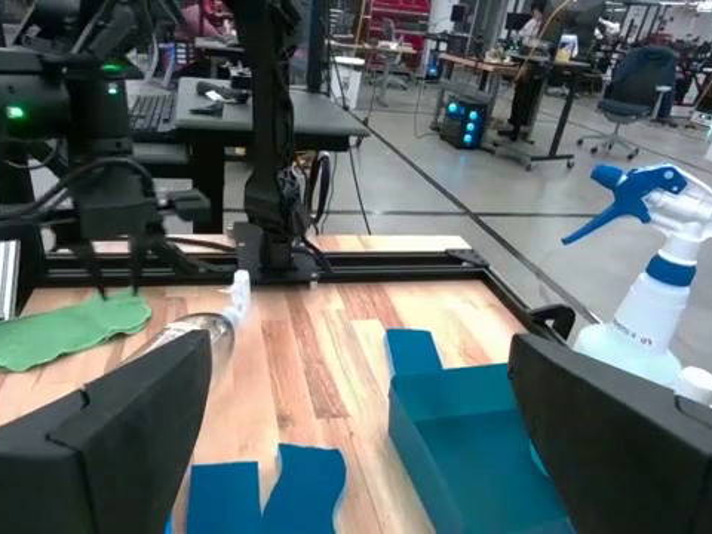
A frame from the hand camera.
<question>If you cropped inward from the right edge of this photo, which would be cut off first, the blue sponge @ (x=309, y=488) or the spray bottle @ (x=662, y=195)?</question>
<answer>the spray bottle</answer>
<question>Suppose the blue sponge stays put and the spray bottle @ (x=662, y=195) is blown toward it. Would the spray bottle @ (x=662, y=195) drift to the right in the photo?</question>
<answer>no</answer>
<question>Would turning the camera to the right make the blue tray @ (x=487, y=491) drift toward the edge of the frame?</question>
<answer>no</answer>
